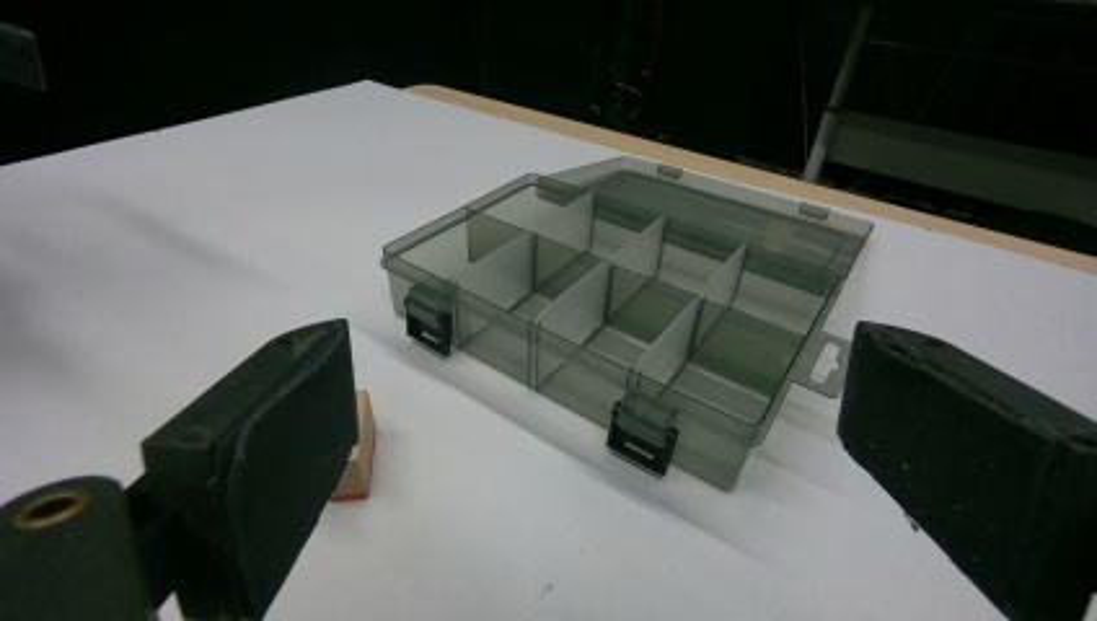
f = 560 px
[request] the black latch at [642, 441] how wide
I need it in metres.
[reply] Approximately 0.026 m.
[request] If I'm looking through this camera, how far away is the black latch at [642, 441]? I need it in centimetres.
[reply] Approximately 22.4 cm.
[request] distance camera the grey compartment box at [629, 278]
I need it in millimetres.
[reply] About 278 mm from the camera.
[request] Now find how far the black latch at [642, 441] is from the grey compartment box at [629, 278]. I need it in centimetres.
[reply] About 8.7 cm.
